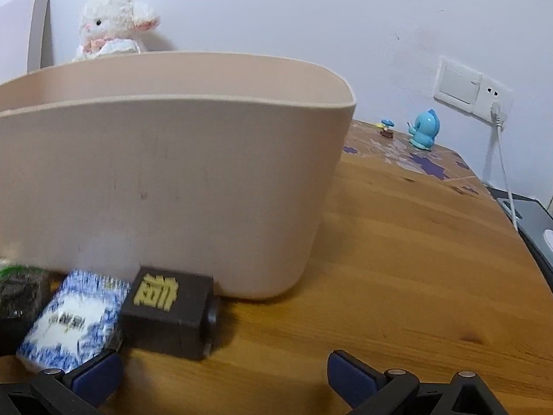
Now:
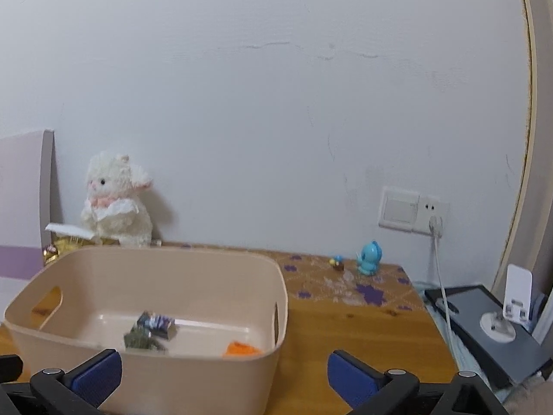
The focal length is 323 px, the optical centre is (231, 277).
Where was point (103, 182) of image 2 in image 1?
[98, 23]
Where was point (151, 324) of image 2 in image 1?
hidden
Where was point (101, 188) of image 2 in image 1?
[96, 29]
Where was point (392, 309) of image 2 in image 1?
[456, 186]
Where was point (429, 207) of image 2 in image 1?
[491, 91]
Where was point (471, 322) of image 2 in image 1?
[535, 232]
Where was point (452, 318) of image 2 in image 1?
[517, 222]
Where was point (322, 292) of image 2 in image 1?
[370, 151]
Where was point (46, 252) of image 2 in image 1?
hidden
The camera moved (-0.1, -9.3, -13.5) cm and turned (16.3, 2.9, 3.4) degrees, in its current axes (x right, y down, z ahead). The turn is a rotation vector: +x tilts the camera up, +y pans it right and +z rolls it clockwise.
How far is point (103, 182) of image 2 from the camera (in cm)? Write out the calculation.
Match in image 1: (98, 23)
Lens distortion: too large to triangulate
Depth by eye ≈ 60.0 cm
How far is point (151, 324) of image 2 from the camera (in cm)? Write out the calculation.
Match in image 1: hidden, so can't triangulate
Depth by eye ≈ 43.2 cm
